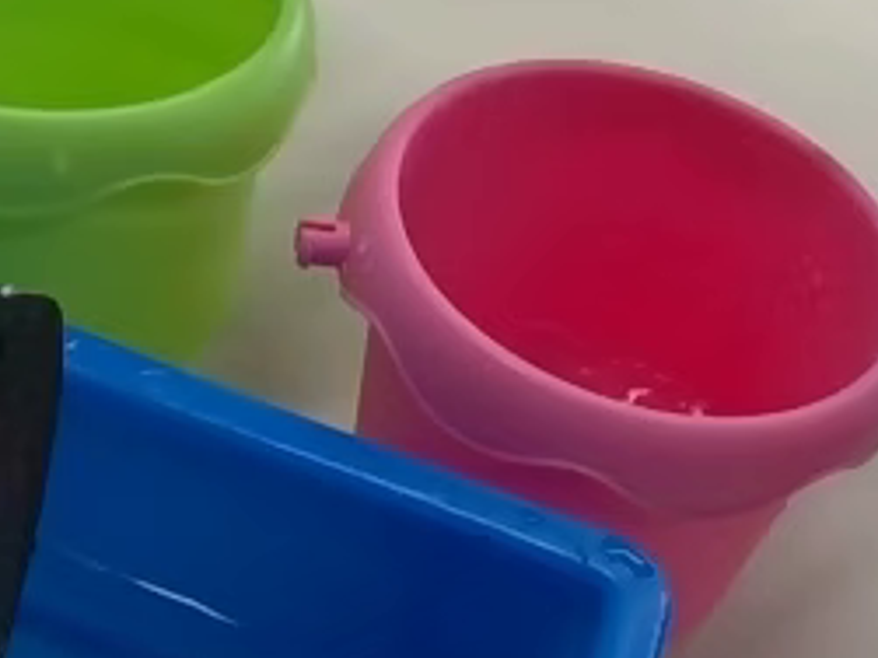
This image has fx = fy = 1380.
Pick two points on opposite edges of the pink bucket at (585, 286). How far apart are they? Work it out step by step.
Actual size ≈ 11.2 cm
Endpoints: (373, 155), (864, 458)
Size in pixels = √((864 - 373)² + (458 - 155)²) = 577 px
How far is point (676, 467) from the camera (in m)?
0.25
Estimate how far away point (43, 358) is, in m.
0.10
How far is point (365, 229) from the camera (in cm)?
26.6
